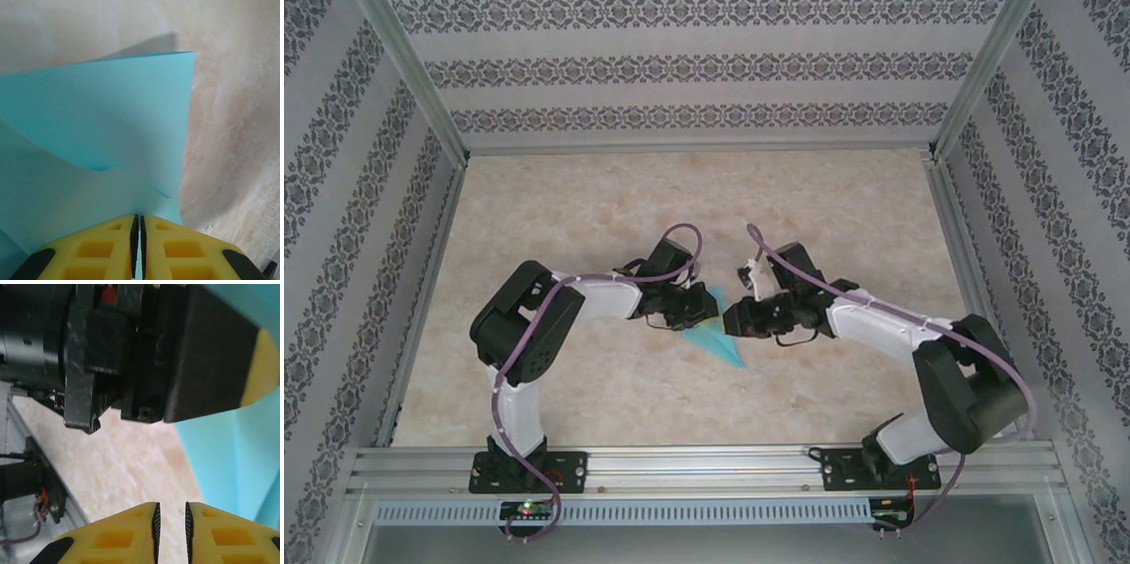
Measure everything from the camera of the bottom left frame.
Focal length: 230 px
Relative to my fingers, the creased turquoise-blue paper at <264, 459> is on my right.
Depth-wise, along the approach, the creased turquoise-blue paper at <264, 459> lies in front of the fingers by 2.0 in.
